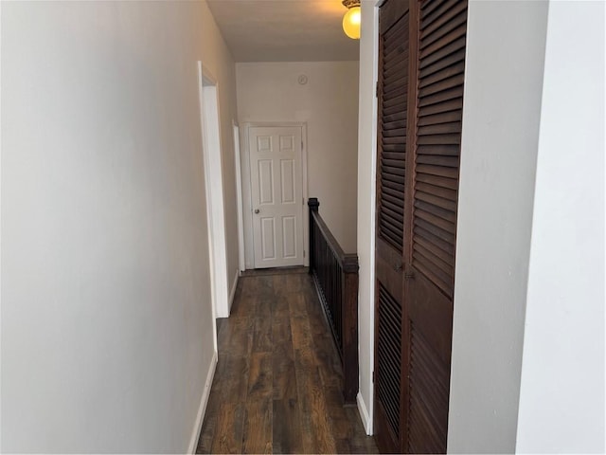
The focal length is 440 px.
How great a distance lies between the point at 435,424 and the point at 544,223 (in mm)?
963

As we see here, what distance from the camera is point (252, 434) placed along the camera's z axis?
2.44 metres

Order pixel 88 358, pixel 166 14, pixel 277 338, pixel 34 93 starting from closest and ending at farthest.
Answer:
pixel 34 93 < pixel 88 358 < pixel 166 14 < pixel 277 338

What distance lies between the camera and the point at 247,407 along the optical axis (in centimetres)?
270

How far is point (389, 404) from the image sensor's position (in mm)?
2021

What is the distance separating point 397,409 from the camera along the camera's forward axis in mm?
1897

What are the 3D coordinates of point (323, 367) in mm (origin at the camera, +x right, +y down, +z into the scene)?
(146, 1003, 3164)

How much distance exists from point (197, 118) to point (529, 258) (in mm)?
2433

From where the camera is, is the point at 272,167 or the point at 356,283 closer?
the point at 356,283

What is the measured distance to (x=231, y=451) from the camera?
7.57 ft

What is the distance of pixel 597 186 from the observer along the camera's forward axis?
65 cm

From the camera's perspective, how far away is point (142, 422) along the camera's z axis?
149 centimetres

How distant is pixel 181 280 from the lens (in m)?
2.20

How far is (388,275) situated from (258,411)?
1.32 m

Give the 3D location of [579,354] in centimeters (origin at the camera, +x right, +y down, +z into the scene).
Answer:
(45, 21, 71)

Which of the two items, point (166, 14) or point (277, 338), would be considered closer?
point (166, 14)

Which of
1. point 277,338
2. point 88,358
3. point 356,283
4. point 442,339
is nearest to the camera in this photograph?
point 88,358

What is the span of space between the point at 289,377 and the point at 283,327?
0.85m

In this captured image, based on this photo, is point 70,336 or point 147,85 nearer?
point 70,336

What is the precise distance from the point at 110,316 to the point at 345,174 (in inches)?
191

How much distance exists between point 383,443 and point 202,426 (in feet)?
3.36

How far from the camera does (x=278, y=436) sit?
7.96 ft

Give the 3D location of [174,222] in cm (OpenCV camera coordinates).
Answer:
(-61, -2, 210)
